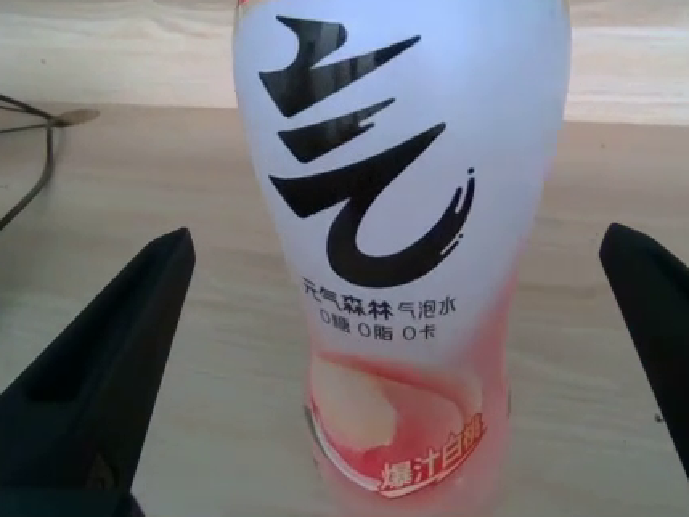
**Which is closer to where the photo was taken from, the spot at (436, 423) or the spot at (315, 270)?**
spot at (315, 270)

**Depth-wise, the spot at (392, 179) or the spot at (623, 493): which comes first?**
spot at (392, 179)

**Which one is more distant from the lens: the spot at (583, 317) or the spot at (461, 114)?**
spot at (583, 317)

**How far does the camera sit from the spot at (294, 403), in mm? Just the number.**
220

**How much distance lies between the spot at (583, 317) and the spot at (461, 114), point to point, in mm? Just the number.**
192

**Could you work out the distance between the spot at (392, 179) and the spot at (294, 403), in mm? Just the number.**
154

